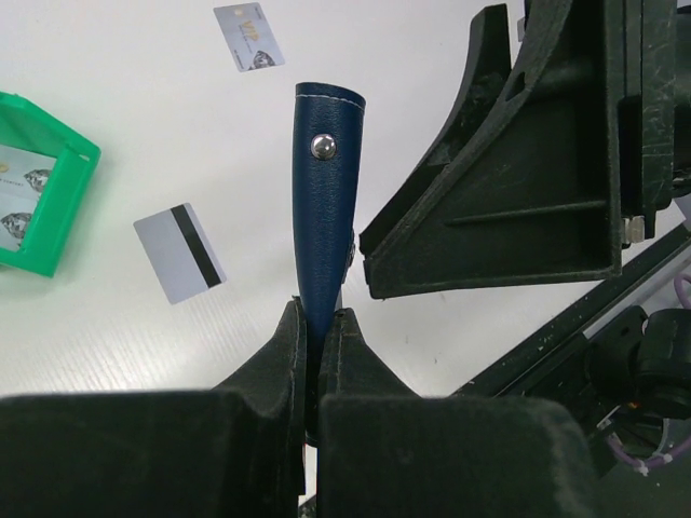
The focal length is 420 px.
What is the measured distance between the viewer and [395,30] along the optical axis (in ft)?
1.735

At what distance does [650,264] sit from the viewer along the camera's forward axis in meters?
0.534

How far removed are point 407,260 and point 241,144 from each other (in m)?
0.339

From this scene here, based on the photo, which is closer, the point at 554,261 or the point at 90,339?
the point at 554,261

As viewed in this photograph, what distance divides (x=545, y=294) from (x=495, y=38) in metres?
0.370

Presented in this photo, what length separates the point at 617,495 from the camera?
0.433 metres

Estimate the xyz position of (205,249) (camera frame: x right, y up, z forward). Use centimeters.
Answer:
(-13.4, 1.3, 39.6)

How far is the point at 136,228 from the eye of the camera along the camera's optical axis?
1.264 ft

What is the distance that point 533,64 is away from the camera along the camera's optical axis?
0.392 ft

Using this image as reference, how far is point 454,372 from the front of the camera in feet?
1.401

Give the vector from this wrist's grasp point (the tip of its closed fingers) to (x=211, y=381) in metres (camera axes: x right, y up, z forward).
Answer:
(-0.113, -0.084, 0.218)

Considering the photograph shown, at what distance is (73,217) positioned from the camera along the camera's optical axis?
0.350 m

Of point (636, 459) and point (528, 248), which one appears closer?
point (528, 248)

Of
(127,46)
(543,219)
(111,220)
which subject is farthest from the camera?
(127,46)

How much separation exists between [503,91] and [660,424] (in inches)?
20.06

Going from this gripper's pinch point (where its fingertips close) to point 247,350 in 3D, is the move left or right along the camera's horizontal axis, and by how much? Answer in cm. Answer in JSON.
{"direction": "left", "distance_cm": 8.4}

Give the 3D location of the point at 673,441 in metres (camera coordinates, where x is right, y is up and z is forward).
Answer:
(0.363, -0.199, 0.467)

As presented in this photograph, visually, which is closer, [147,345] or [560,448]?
[560,448]

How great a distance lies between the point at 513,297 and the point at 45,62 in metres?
0.534

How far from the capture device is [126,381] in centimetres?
35.0

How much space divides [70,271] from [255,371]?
13.82 inches

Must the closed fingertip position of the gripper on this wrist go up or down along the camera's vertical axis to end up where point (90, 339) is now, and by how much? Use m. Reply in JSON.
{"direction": "down", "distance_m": 0.044}

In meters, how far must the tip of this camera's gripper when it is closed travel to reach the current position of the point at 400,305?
0.289

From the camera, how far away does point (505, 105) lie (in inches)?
4.98

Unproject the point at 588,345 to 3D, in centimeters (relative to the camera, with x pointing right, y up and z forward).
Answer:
(26.8, -9.1, 46.7)

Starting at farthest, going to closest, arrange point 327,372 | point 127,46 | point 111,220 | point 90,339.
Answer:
1. point 127,46
2. point 111,220
3. point 90,339
4. point 327,372

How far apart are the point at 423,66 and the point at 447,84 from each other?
3.7 centimetres
